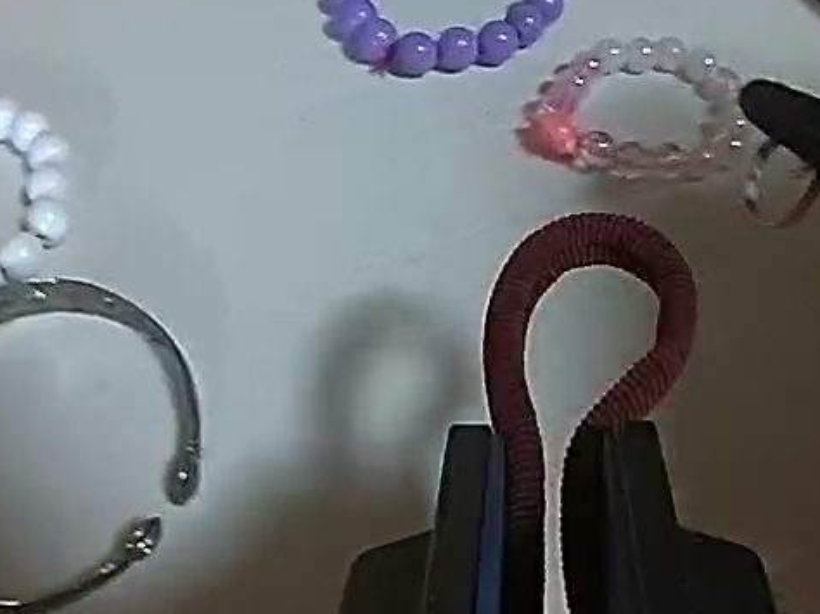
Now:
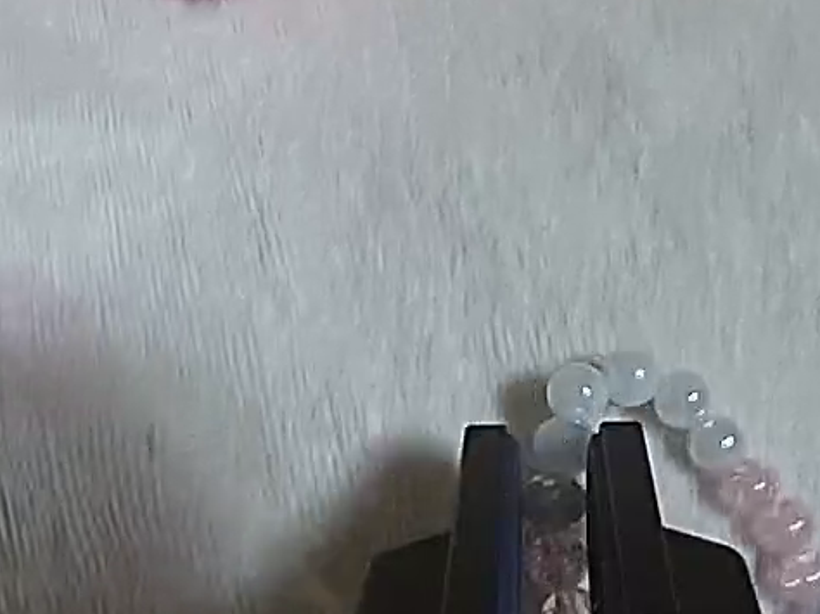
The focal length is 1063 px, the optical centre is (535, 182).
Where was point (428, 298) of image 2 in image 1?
out of view
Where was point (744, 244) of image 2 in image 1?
out of view
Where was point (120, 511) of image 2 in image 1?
out of view
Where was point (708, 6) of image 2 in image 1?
out of view
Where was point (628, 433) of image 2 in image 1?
on the gripper
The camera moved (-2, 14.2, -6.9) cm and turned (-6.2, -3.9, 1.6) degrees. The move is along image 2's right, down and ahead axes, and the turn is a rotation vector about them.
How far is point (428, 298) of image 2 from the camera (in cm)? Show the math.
Match in image 1: out of view, so can't triangulate
Depth ≈ 15.1 cm
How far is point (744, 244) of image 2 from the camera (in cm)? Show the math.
Match in image 1: out of view, so can't triangulate
Depth ≈ 15.8 cm
